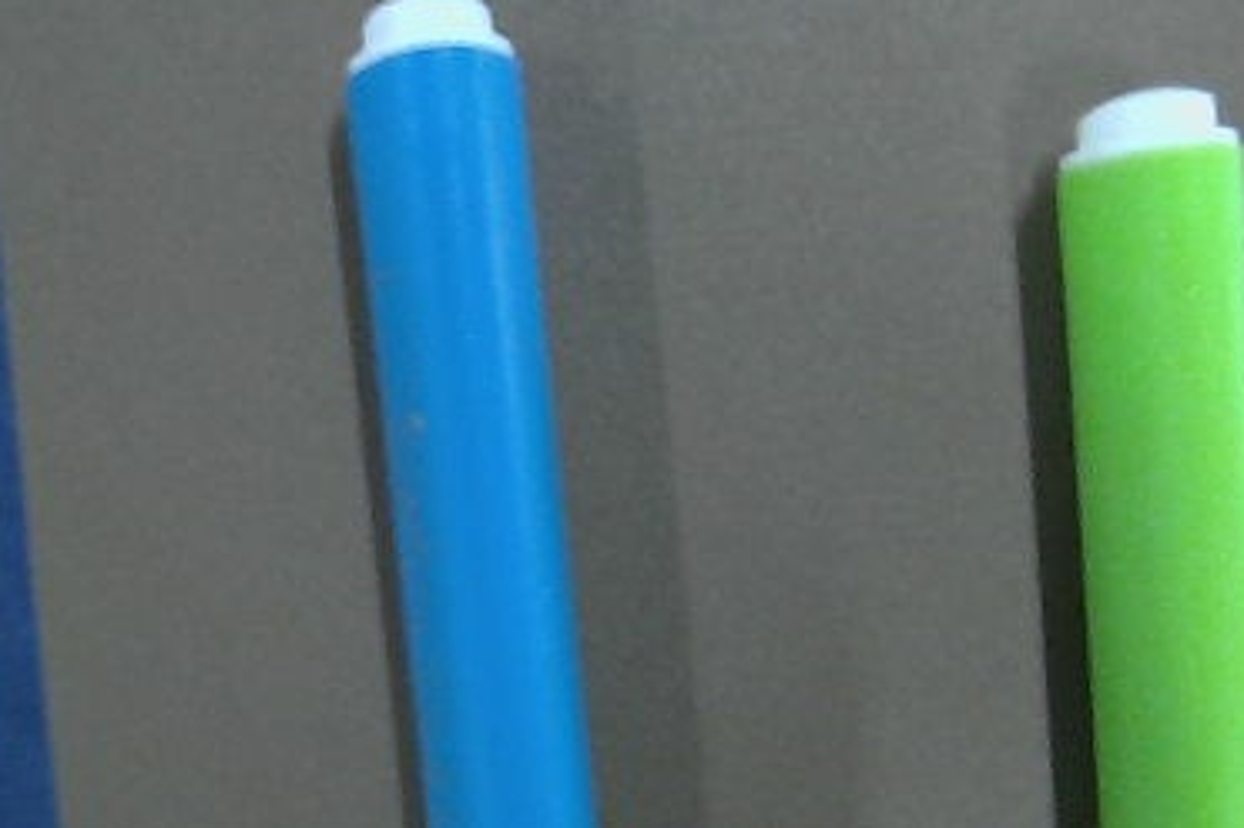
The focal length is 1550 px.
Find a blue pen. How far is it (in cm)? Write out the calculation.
Pixel: (434, 92)
Edges: (410, 673), (573, 656)
Apparent size = sqrt((573 - 410)**2 + (673 - 656)**2) = 164 px
Physical size ~ 1.5 cm
Depth = focal length * physical size / apparent size = 1550 * 1.5 / 164 = 14.2 cm
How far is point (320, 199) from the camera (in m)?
0.146
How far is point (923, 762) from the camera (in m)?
0.147
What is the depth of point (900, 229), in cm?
14.6
